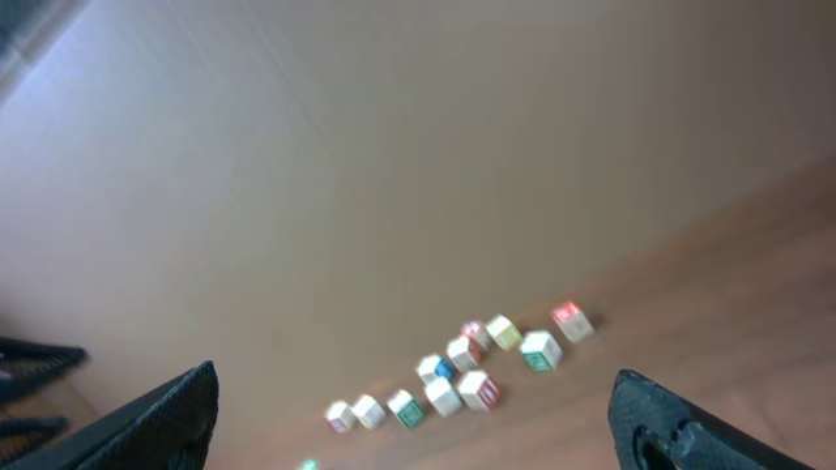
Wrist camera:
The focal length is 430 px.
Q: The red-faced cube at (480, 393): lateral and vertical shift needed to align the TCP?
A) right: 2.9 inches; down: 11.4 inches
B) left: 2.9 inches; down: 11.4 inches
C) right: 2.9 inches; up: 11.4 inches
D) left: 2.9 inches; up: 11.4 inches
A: A
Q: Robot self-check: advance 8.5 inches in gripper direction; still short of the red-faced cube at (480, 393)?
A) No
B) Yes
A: B
